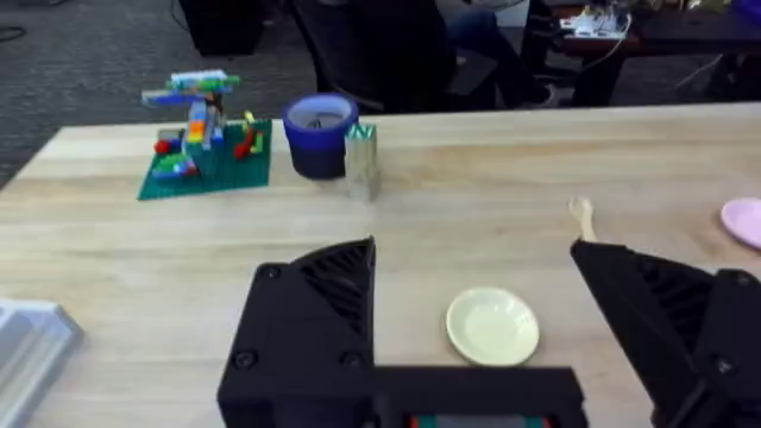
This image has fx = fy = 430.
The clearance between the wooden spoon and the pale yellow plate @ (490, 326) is 12.2cm.
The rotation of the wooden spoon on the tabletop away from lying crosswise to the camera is 88 deg.
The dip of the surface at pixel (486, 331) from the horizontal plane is 2 deg.
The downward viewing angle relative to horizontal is 43 deg.
